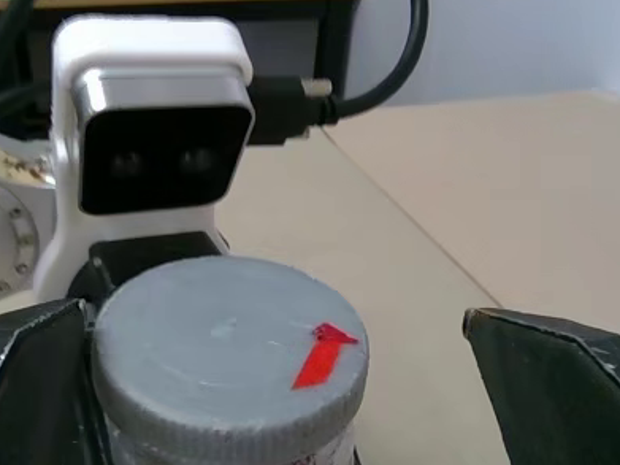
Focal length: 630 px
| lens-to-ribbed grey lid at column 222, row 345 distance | 100 mm |
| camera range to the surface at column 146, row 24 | 149 mm |
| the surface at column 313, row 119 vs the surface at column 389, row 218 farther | the surface at column 389, row 218 |
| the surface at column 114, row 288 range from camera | 149 mm |
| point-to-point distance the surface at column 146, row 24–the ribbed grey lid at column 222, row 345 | 87 mm |
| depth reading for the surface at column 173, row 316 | 106 mm |
